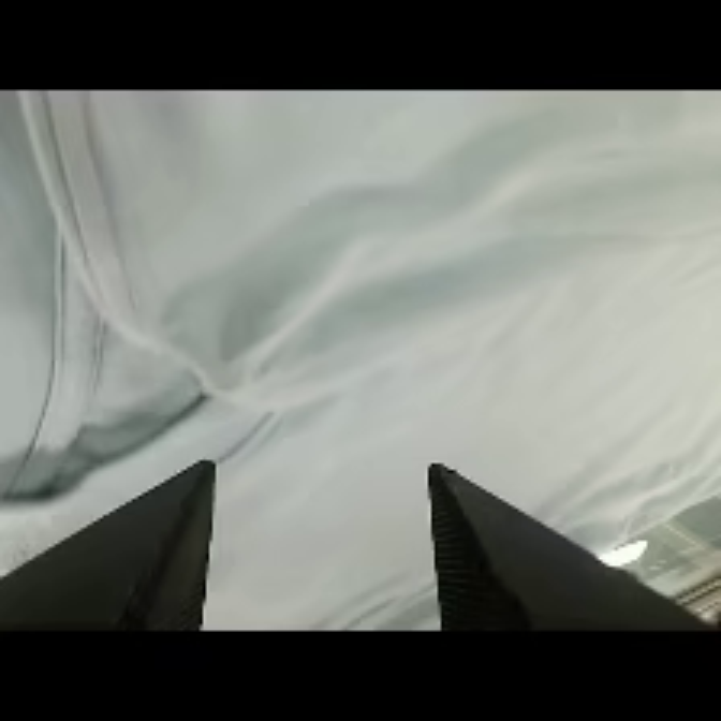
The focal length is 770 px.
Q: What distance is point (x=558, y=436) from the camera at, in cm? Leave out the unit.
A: 35.1
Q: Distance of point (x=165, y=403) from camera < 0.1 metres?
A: no
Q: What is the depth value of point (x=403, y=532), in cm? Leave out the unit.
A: 33.4
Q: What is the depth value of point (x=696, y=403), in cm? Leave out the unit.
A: 40.3
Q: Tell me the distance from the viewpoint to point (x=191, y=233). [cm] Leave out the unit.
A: 19.0
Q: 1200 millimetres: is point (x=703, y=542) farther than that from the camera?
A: no
